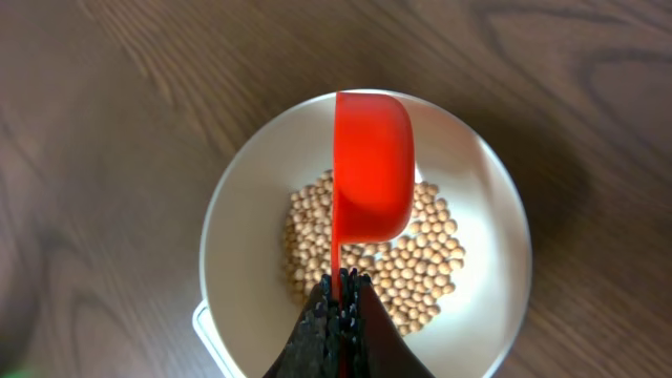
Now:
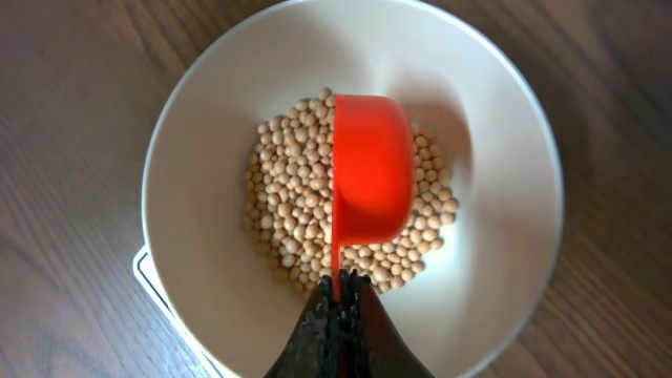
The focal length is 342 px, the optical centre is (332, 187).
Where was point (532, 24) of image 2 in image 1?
[523, 91]
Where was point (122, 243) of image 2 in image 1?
[185, 300]
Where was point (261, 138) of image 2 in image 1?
[294, 204]
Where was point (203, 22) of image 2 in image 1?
[251, 117]
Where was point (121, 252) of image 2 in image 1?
[184, 310]
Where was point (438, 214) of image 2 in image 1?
[447, 261]
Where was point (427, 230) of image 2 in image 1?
[439, 276]
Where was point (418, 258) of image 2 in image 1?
[433, 303]
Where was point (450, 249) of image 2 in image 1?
[461, 292]
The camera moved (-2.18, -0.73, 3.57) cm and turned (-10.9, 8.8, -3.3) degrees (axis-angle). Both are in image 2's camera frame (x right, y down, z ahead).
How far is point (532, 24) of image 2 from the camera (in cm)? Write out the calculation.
Same point in image 1: (523, 91)
Lens distortion: small
Corrected for the turn = (523, 91) rotated by (10.9, -8.8, 3.3) degrees = (476, 36)
Shift in x = 476 - 532 = -56 px
Pixels from centre = 476 - 332 = 144 px
Depth = (focal length · move right - pixels from centre · move ahead) / shift = (342 · (-2.18) - 144 · 3.57) / (-56) = (-745.56 - 514.08) / (-56) = -1259.64 / (-56) = 22.5 cm
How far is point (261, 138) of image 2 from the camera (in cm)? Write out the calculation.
Same point in image 1: (294, 204)
Lens distortion: small
Corrected for the turn = (294, 204) rotated by (10.9, -8.8, 3.3) degrees = (240, 134)
Shift in x = 240 - 261 = -21 px
Pixels from centre = 240 - 332 = -92 px
Depth = (focal length · move right - pixels from centre · move ahead) / shift = (342 · (-2.18) - (-92) · 3.57) / (-21) = (-745.56 - (-328.44)) / (-21) = -417.12 / (-21) = 19.9 cm
